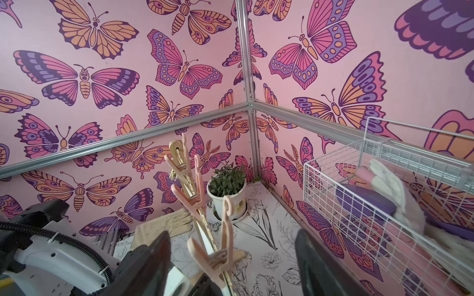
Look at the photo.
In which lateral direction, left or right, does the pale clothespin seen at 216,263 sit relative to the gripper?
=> Left
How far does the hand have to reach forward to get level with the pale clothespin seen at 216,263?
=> 1.3 cm
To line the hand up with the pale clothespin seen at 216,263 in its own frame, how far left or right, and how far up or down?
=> Left: 1.3 cm, down: 4.3 cm
